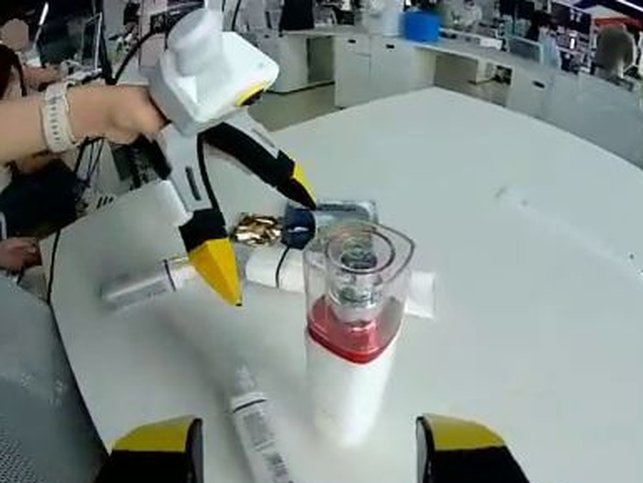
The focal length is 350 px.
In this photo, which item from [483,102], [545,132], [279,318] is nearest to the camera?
[279,318]

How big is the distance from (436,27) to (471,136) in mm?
2299

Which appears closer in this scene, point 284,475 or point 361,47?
point 284,475

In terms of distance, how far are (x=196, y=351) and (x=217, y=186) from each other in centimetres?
29.9

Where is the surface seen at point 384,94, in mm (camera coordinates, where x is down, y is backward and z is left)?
(-1198, -2656, -515)

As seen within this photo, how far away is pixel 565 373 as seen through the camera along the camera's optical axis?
24.9cm

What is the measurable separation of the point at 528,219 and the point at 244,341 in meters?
0.409

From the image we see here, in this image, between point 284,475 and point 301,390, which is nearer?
point 284,475

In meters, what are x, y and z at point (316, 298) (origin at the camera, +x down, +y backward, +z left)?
(0.024, -0.151, 0.002)

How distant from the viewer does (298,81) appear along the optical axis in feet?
11.616

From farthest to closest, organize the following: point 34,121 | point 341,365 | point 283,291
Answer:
point 283,291, point 34,121, point 341,365

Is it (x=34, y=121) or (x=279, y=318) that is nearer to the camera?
(x=34, y=121)

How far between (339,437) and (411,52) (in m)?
2.689

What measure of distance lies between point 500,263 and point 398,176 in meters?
0.220

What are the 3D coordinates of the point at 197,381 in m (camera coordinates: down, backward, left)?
(0.115, -0.261, 0.102)

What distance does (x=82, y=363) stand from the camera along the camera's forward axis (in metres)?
0.267

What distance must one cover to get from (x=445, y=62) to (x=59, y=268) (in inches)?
136.35

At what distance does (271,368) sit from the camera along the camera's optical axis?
0.273 metres

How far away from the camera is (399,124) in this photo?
0.723 m

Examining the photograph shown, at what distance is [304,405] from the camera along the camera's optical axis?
0.810 feet

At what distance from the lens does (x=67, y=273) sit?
37.0 cm

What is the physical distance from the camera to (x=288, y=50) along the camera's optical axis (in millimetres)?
3262

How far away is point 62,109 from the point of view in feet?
0.676
